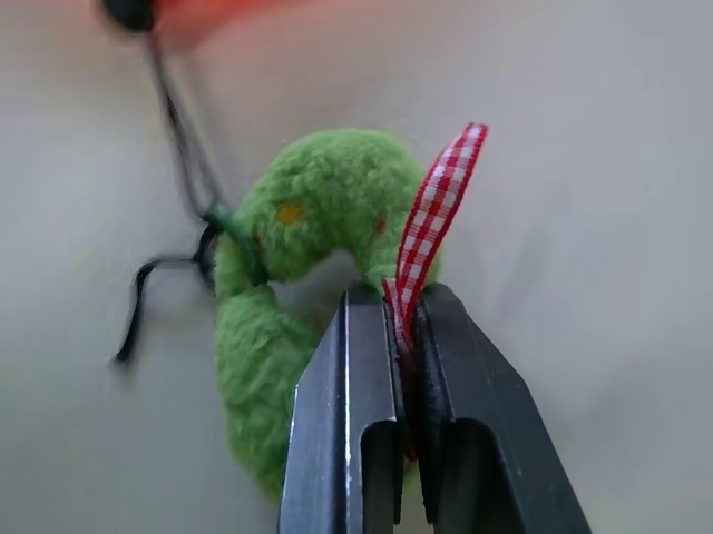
The spot at pixel (354, 228) farther than the spot at pixel (436, 461) by?
A) 2 cm B) 3 cm C) 1 cm

B

The spot at pixel (201, 237) is how far from the camera?
A) 5 cm B) 52 cm C) 24 cm D) 11 cm

D

Checking: how far is the spot at pixel (276, 389) from my camera right now?
A) 2 cm B) 1 cm C) 4 cm D) 8 cm

D

Given 3 cm, is the spot at pixel (468, 364) nearer the camera than that?
A) No B) Yes

A

So how far away from us is the spot at pixel (468, 327) in this picture?
A) 7 cm B) 3 cm

A

